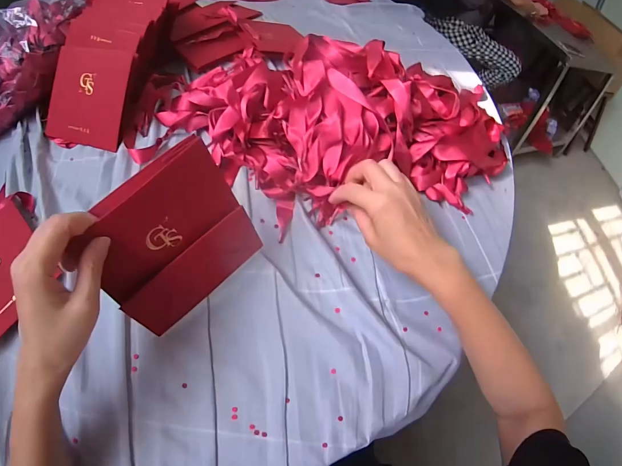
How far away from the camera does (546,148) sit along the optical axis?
161.4 centimetres

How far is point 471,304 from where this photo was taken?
304mm

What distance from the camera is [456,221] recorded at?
433 mm

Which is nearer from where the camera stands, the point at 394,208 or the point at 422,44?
the point at 394,208

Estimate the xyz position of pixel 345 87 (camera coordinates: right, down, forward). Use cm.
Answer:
(4.2, -17.0, 38.9)

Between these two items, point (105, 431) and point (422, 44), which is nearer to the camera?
point (105, 431)

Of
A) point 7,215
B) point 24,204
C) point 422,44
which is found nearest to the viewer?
point 7,215

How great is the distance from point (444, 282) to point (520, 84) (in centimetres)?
221.7

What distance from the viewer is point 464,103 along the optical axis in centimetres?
48.0

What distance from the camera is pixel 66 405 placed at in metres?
0.253

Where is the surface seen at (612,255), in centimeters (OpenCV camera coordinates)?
(174.3, 18.4, 148.0)

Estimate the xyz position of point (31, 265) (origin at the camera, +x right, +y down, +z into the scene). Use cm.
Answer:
(-17.0, 2.5, 16.6)

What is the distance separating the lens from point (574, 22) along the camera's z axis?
1.323 meters

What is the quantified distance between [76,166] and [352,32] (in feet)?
1.964

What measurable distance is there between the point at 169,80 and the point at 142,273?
360 mm

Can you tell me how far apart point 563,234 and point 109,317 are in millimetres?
1957

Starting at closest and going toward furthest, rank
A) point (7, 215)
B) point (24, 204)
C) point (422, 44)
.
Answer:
point (7, 215)
point (24, 204)
point (422, 44)

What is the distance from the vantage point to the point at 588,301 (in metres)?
1.342

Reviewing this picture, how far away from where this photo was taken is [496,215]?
17.67 inches

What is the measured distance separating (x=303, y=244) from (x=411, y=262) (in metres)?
0.122

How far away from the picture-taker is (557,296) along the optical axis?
1381 mm

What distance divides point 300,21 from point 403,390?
0.709 meters
